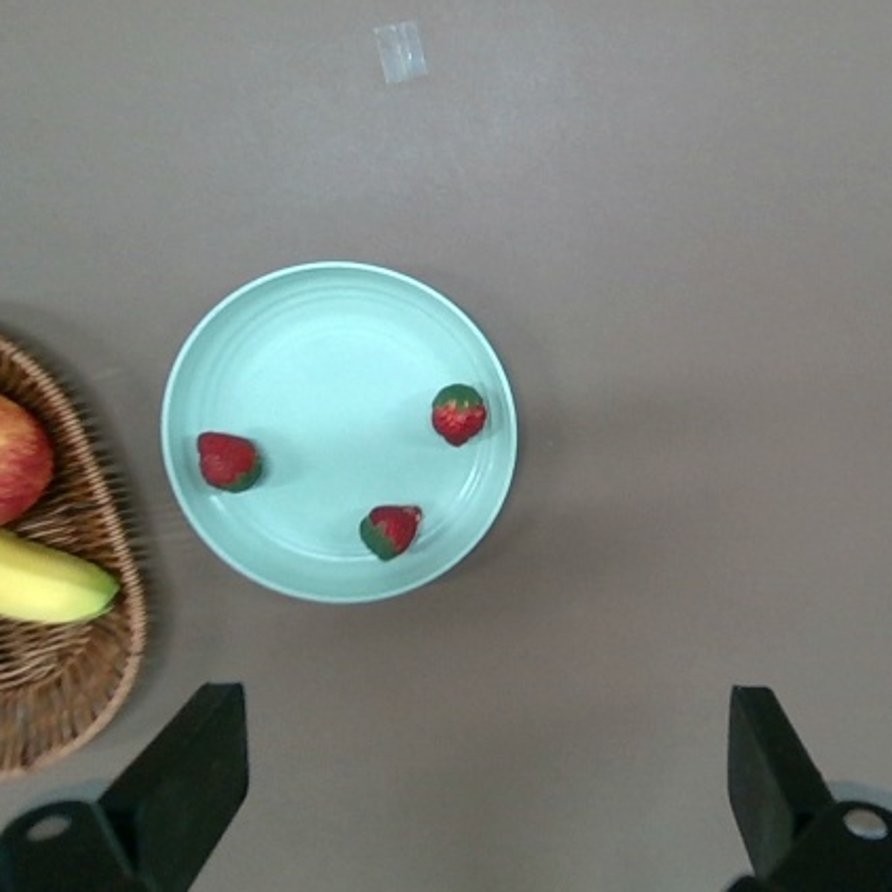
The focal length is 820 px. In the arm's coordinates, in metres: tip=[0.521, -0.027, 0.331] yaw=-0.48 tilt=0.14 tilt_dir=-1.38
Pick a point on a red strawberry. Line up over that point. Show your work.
Red strawberry: at (458, 408)
Going straight down, the gripper lands at: (476, 400)
Gap right in the picture ~ -0.009 m
Gap up in the picture ~ -0.004 m
Picture right, in the arm's axes = (cos(yaw), sin(yaw)) = (cos(-0.48), sin(-0.48)) = (0.887, -0.462)
Picture up, in the arm's axes = (-sin(yaw), cos(yaw)) = (0.462, 0.887)
Move = gap right * picture right + gap up * picture up = -0.009 * (0.887, -0.462) + (-0.004) * (0.462, 0.887) = (-0.010, 0.001) m
New position = tip + move = (0.521, -0.027) + (-0.010, 0.001) = (0.511, -0.026) m
Distance to move = sqrt((-0.010)**2 + 0.001**2) = 0.010 m
Lined up already (within 0.02 m)? 0.010 < 0.02, so yes
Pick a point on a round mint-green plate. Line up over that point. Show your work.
Round mint-green plate: at (321, 363)
Going straight down, the gripper lands at: (476, 400)
Gap right in the picture ~ -0.089 m
Gap up in the picture ~ 0.019 m
Picture right, in the arm's axes = (cos(yaw), sin(yaw)) = (cos(-0.48), sin(-0.48)) = (0.887, -0.462)
Picture up, in the arm's axes = (-sin(yaw), cos(yaw)) = (0.462, 0.887)
Move = gap right * picture right + gap up * picture up = -0.089 * (0.887, -0.462) + 0.019 * (0.462, 0.887) = (-0.070, 0.058) m
New position = tip + move = (0.521, -0.027) + (-0.070, 0.058) = (0.451, 0.031) m
Distance to move = sqrt((-0.070)**2 + 0.058**2) = 0.091 m
Lined up already (within 0.02 m)? 0.091 >= 0.02, so no
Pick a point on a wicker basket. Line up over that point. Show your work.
Wicker basket: at (55, 682)
Going straight down, the gripper lands at: (476, 400)
Gap right in the picture ~ -0.258 m
Gap up in the picture ~ -0.166 m
Picture right, in the arm's axes = (cos(yaw), sin(yaw)) = (cos(-0.48), sin(-0.48)) = (0.887, -0.462)
Picture up, in the arm's axes = (-sin(yaw), cos(yaw)) = (0.462, 0.887)
Move = gap right * picture right + gap up * picture up = -0.258 * (0.887, -0.462) + (-0.166) * (0.462, 0.887) = (-0.306, -0.028) m
New position = tip + move = (0.521, -0.027) + (-0.306, -0.028) = (0.215, -0.055) m
Distance to move = sqrt((-0.306)**2 + (-0.028)**2) = 0.307 m
Lined up already (within 0.02 m)? 0.307 >= 0.02, so no
